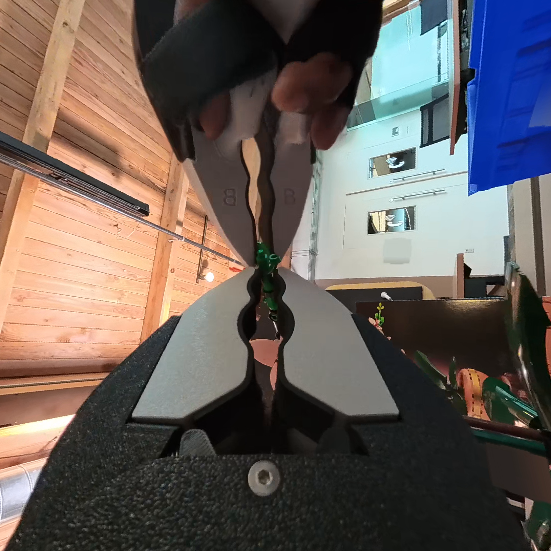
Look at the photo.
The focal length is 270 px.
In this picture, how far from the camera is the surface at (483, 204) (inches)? 168.5 inches
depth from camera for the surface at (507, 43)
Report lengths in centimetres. 24.5 centimetres
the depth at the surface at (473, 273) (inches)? 162.6 inches
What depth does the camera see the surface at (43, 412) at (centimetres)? 127.5 centimetres
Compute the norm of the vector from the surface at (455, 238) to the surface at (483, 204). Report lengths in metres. 0.606 metres
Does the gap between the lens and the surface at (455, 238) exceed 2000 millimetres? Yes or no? yes
